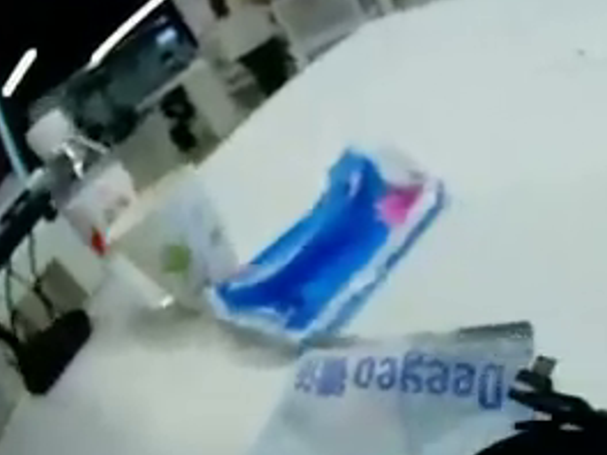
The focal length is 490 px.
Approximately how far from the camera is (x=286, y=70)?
3.25m

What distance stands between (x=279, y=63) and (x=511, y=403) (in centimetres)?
333.5

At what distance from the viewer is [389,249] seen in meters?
0.26

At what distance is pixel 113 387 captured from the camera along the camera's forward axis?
32.5cm

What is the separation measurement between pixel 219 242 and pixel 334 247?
0.301ft

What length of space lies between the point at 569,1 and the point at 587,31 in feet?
0.60

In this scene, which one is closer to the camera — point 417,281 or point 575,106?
point 417,281

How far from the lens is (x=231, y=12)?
3.16 metres

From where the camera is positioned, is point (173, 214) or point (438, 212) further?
point (173, 214)

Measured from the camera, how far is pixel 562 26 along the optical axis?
1.493ft

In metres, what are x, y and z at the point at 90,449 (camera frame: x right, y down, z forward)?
(-0.150, 0.136, 0.282)

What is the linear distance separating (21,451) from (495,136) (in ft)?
1.51

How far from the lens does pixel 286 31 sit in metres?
2.96

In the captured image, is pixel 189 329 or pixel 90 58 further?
pixel 90 58

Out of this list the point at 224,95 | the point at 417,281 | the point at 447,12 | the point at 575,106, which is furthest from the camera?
the point at 224,95

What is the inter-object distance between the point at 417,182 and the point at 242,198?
221 mm

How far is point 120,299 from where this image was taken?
1.487 ft

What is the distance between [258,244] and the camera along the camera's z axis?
36.2 centimetres

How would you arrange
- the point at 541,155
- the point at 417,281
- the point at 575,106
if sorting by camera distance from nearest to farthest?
1. the point at 417,281
2. the point at 541,155
3. the point at 575,106

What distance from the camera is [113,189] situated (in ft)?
1.11

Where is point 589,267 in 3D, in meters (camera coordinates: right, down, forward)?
(0.117, 0.012, 0.177)

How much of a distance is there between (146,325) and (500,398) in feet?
0.99

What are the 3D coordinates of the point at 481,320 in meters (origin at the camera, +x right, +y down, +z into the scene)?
(0.072, 0.037, 0.186)
